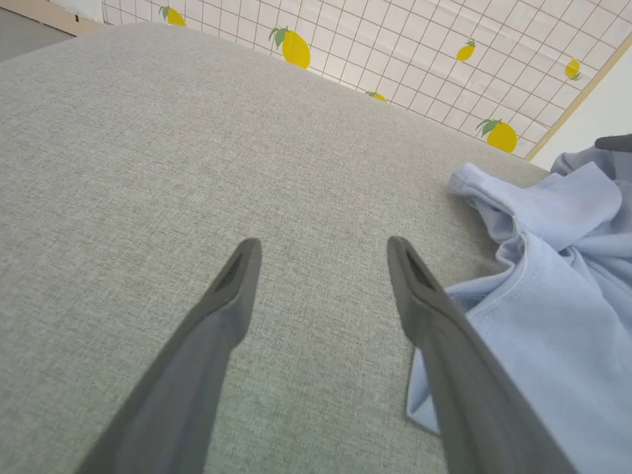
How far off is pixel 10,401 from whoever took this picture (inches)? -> That's 4.2 in.
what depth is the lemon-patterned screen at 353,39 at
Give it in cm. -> Its depth is about 76.7 cm.
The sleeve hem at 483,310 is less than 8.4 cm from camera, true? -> Nope
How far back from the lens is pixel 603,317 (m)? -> 0.155 m, roughly.
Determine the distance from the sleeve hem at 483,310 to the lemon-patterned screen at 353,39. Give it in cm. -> About 80.2 cm, straight-line.
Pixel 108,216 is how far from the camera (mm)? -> I'd say 159 mm.
